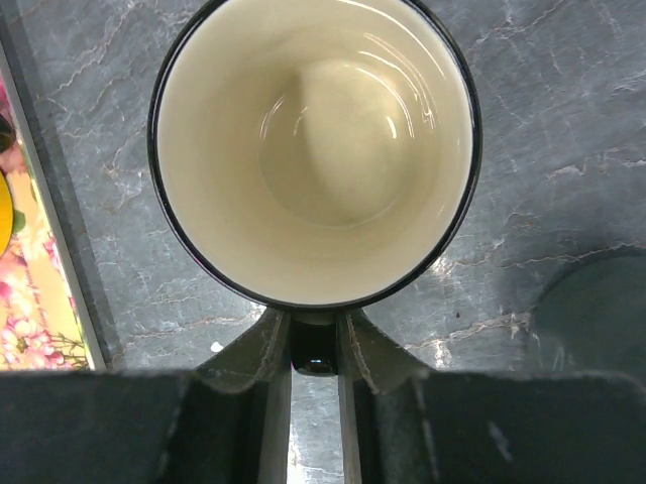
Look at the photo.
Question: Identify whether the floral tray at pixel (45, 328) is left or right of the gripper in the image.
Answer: left

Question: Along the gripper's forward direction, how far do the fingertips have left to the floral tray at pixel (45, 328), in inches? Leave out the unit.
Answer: 1.2

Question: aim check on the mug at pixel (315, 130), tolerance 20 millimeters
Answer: no

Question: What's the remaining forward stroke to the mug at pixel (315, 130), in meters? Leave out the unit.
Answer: 0.064

